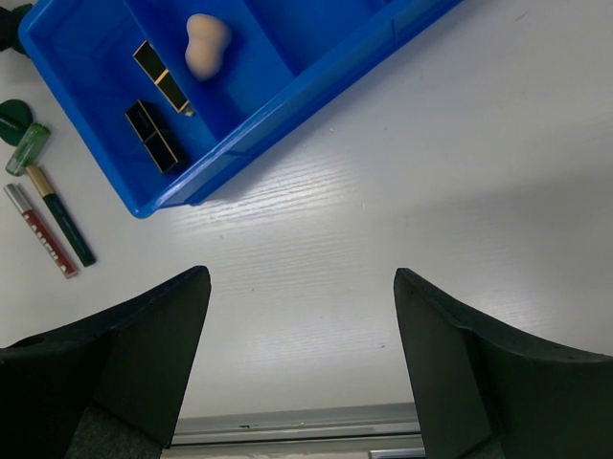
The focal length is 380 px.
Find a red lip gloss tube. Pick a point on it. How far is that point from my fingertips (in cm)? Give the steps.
Where the fingertips would meet: pixel (300, 275), depth: about 14.9 cm
Red lip gloss tube: pixel (13, 191), depth: about 43.6 cm
Forward = object depth - fingertip depth = 43.6 - 14.9 = 28.7 cm
Right of the fingertips: about -34.8 cm
Down from the fingertips: about -6.0 cm
Total distance = sqrt(forward^2 + right^2 + down^2) = sqrt(28.7^2 + (-34.8)^2 + (-6.0)^2) = 45.5 cm
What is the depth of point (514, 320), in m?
0.33
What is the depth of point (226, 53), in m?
0.35
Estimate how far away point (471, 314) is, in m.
0.10
